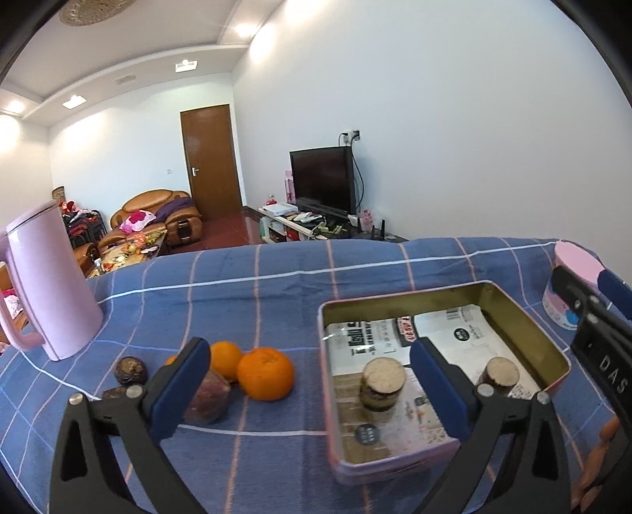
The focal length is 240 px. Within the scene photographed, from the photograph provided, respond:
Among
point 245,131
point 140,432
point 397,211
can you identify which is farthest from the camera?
point 245,131

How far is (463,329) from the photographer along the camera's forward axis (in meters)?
0.219

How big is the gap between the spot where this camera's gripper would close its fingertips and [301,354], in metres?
0.105

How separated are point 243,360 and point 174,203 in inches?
138.61

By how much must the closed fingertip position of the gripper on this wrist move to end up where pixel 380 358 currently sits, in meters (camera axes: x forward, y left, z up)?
(0.040, -0.054, -0.032)

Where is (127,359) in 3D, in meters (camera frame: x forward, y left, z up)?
(0.187, 0.190, -0.093)

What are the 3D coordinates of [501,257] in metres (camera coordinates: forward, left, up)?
(0.255, -0.265, 0.018)

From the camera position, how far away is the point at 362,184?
4.962 feet

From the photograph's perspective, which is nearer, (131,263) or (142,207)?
(131,263)

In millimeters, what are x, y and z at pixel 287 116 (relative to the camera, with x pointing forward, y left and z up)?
(2057, 212, 1541)

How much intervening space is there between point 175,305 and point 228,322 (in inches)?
3.32

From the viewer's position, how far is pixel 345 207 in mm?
1536

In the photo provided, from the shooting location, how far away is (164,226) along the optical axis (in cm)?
260.1

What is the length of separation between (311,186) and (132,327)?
1.720 m

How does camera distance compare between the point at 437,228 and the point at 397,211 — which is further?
the point at 397,211

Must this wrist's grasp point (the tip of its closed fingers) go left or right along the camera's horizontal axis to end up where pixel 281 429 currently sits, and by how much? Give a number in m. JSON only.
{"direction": "left", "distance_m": 0.020}

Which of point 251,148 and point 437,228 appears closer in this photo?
point 437,228

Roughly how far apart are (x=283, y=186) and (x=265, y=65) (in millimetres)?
1615

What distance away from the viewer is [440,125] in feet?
2.901

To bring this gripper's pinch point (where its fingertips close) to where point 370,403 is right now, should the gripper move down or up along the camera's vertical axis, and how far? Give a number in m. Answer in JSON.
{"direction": "down", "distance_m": 0.064}

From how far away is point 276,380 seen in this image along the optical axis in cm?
16.9

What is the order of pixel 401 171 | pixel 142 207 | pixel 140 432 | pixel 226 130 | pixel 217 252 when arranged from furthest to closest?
pixel 226 130 → pixel 142 207 → pixel 401 171 → pixel 217 252 → pixel 140 432

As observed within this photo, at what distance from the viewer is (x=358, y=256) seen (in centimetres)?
28.1

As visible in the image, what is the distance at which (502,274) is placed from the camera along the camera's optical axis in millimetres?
248

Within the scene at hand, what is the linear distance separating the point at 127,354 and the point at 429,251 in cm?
39.6

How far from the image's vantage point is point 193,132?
3268mm

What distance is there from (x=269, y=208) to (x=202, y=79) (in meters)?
3.265
